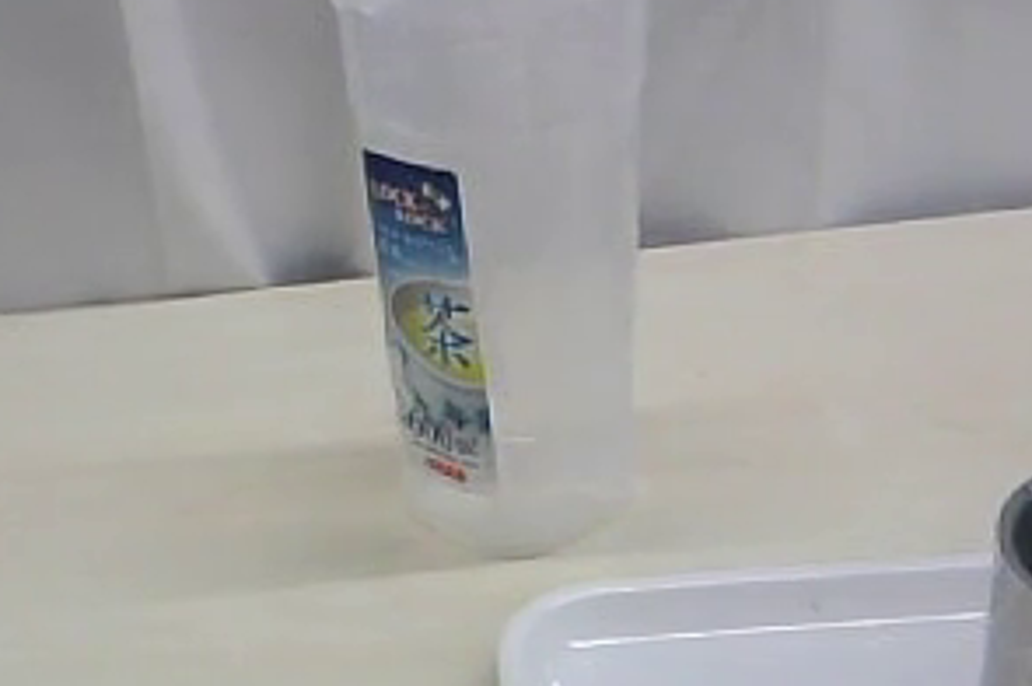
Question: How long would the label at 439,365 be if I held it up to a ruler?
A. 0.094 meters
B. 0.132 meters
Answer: A. 0.094 meters

